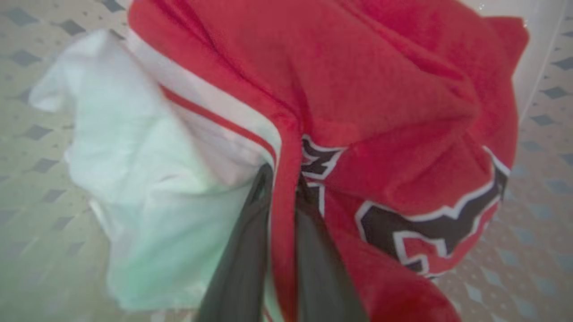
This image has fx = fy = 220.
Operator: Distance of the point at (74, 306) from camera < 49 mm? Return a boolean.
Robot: false
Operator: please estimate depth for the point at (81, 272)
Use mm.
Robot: 78 mm or so.
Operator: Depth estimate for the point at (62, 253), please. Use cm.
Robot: That's 7.5 cm.
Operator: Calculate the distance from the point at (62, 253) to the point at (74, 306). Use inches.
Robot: I get 0.8 in.
